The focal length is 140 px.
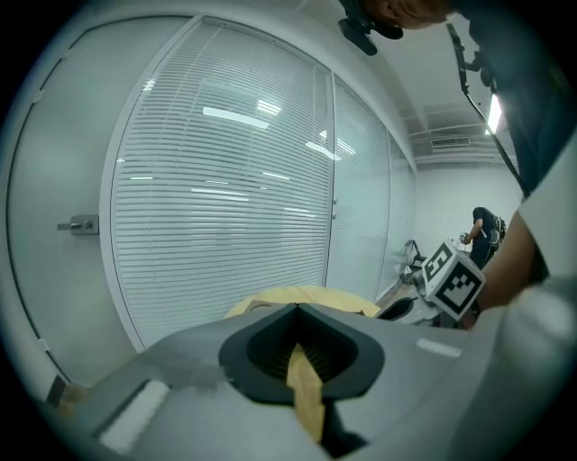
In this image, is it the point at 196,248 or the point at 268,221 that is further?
the point at 268,221

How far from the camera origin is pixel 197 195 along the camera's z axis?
467 mm

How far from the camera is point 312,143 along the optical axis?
2.408 feet

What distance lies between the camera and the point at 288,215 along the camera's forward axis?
70.1 centimetres

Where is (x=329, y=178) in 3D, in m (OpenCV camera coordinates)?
(0.256, -0.343, 0.837)

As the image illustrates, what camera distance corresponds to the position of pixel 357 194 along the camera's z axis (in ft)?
3.349

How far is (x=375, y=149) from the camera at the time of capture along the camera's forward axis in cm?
117.1

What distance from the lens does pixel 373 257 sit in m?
1.332

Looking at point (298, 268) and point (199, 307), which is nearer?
point (199, 307)

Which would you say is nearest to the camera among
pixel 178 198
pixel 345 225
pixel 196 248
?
pixel 178 198

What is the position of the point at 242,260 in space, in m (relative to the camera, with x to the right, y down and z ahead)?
(-0.219, 0.135, 0.592)

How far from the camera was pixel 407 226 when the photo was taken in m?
2.150

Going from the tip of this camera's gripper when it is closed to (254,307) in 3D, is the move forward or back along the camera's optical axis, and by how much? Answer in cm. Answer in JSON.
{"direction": "forward", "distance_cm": 26.4}

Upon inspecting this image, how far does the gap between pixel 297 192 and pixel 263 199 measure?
19.6 cm

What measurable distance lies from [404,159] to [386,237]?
5.238ft

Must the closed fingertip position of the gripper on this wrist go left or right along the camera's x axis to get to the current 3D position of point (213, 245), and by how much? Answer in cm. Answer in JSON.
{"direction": "left", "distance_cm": 32.7}

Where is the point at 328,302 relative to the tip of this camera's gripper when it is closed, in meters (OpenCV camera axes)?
(0.156, 0.252, 0.424)

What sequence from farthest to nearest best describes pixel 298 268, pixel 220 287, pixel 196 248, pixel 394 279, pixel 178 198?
pixel 394 279 → pixel 298 268 → pixel 220 287 → pixel 196 248 → pixel 178 198

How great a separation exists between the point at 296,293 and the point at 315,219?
436 millimetres

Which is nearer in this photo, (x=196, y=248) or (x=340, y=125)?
(x=196, y=248)

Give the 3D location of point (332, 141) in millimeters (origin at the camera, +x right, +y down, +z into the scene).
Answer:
(290, -620, 822)

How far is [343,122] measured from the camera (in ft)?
2.830

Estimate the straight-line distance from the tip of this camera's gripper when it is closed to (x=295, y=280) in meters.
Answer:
0.703

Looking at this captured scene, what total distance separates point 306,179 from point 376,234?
3.424 ft

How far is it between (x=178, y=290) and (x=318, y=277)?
2.599 ft

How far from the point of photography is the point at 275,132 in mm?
604

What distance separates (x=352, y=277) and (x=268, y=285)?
2.654 feet
